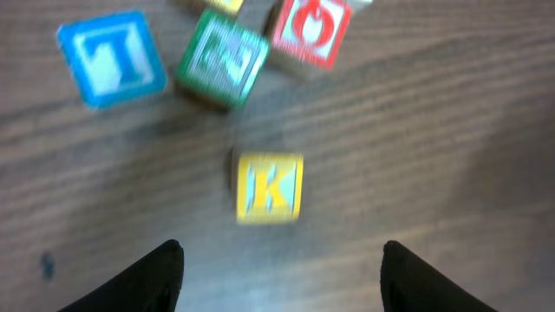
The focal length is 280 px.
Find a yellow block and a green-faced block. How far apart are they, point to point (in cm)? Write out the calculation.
Yellow block: at (269, 172), depth ≈ 12.6 cm
Green-faced block: at (228, 50), depth ≈ 11.3 cm
Gap across the image ≈ 5.2 cm
Depth gap = 12.6 − 11.3 = 1.3 cm
Total distance = √(gap across the image² + depth gap²) = √(5.2² + 1.3²) = 5.4 cm
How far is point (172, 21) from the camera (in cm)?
13.3
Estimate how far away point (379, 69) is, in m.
0.163
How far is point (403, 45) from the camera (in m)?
0.165
